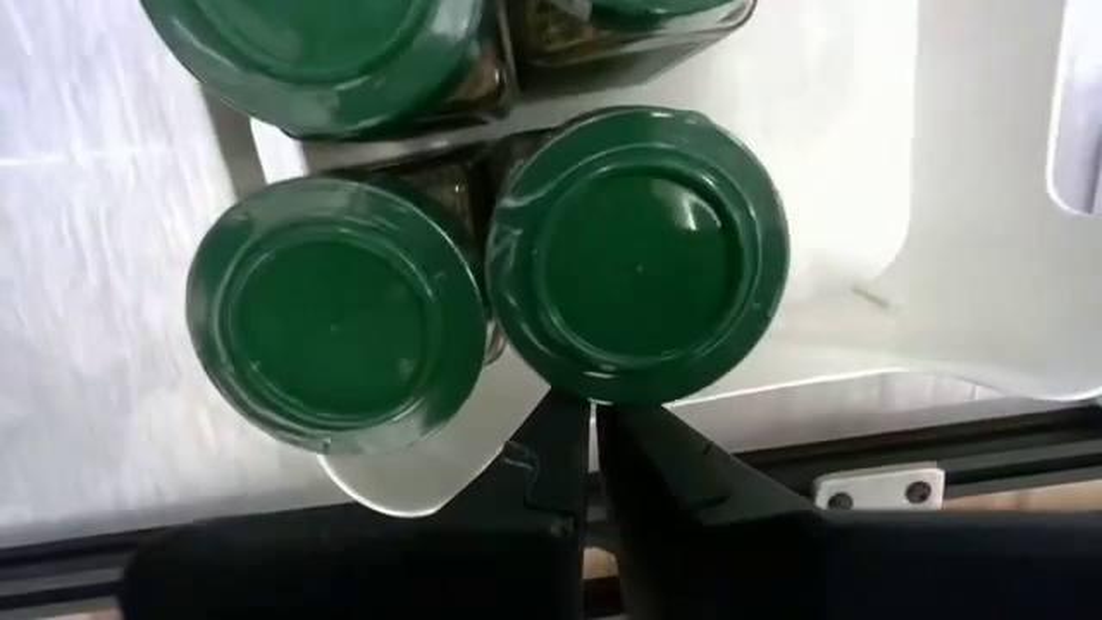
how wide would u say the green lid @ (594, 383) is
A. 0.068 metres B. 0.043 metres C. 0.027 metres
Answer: B
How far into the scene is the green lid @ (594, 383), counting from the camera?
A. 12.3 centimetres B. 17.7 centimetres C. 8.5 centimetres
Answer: C
